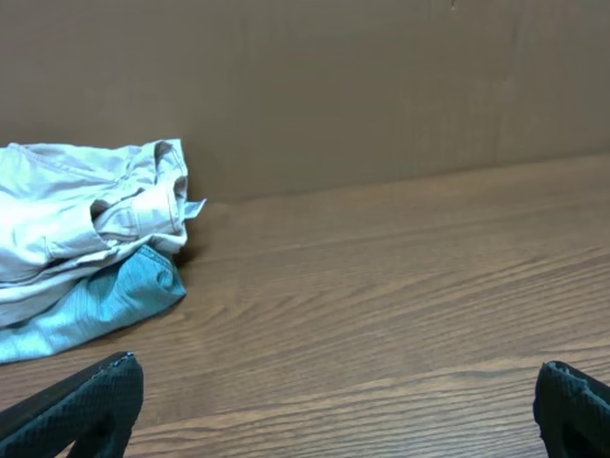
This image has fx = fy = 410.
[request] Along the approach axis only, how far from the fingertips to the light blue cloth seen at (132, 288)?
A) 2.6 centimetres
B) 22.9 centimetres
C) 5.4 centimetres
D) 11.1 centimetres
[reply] B)
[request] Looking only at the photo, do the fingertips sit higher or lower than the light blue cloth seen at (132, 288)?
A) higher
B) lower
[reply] B)
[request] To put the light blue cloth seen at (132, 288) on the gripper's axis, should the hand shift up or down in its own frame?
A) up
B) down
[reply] B)
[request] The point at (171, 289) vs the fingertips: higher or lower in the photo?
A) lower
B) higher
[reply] B)
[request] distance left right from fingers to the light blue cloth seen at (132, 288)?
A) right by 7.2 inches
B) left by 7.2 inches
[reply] B)
